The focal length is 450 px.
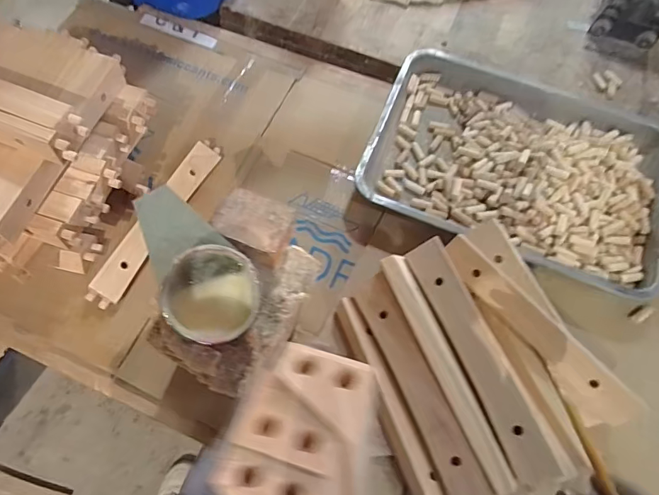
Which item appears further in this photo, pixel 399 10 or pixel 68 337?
pixel 399 10

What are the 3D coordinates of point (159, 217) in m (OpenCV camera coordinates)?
(-0.153, -0.027, 0.391)

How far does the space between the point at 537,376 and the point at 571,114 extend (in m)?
0.417

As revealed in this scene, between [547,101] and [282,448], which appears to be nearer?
[282,448]

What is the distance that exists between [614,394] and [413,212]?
0.284 meters

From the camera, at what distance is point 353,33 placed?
781 millimetres

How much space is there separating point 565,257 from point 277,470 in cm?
55.0

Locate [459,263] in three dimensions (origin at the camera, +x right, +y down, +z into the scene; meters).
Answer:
(0.150, 0.019, 0.562)

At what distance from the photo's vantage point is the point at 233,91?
0.713m

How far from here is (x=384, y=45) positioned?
776 millimetres

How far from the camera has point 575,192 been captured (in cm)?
66.2

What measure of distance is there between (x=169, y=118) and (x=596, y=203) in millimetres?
618

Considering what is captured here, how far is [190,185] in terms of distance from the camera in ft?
2.015

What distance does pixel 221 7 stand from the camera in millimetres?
783

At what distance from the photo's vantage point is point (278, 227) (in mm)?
420

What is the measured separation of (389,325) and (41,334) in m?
0.417

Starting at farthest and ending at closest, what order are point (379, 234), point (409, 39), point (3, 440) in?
point (3, 440)
point (409, 39)
point (379, 234)

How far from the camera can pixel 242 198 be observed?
42.9 centimetres

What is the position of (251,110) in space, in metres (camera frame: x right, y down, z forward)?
(-0.124, -0.212, 0.697)

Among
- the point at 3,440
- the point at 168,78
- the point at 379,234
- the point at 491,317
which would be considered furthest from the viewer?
the point at 3,440

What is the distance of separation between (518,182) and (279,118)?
351 mm

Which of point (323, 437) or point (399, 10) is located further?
point (399, 10)

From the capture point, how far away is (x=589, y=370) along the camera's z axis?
518mm
